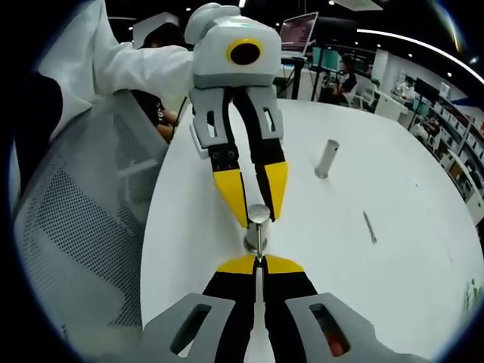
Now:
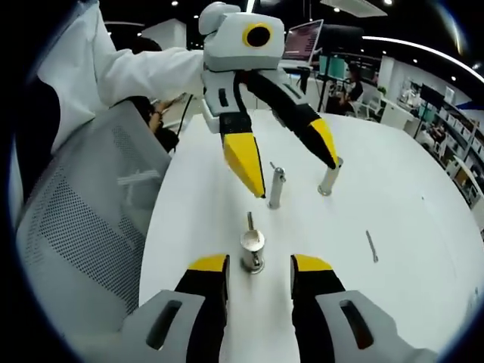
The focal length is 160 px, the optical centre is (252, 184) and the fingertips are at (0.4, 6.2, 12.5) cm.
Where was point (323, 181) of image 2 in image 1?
[319, 164]
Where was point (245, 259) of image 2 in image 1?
[248, 238]
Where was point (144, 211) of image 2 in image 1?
[143, 202]
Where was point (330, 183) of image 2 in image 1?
[326, 166]
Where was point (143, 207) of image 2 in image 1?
[141, 198]
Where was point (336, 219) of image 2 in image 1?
[334, 200]
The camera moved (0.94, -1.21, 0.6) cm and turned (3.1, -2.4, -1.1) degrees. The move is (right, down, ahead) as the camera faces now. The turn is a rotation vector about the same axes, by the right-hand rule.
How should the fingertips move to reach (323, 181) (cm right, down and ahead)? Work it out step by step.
Match in image 1: (319, 164)
Lens distortion: small
Without the rotation = (319, 164) rotated by (-3.1, 2.4, 1.1) degrees = (327, 174)
Shift in y = 174 - 181 = -7 px, too small to triangulate
Depth by eye ~ 24.0 cm
Right of the camera ~ 11.4 cm
Down from the camera ~ -0.5 cm
Offset = (right, down, depth) - fingertips = (11.4, -0.5, 24.0) - (0.4, 6.2, 12.5) = (11.0, -6.7, 11.5) cm
Between the fingers? no
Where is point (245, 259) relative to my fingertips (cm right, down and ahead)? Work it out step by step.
Match in image 1: (248, 238)
Lens distortion: too large to triangulate
Depth by eye ~ 14.4 cm
Right of the camera ~ -0.6 cm
Down from the camera ~ 7.3 cm
Offset = (right, down, depth) - fingertips = (-0.6, 7.3, 14.4) - (0.4, 6.2, 12.5) = (-1.0, 1.1, 1.9) cm
Between the fingers? no
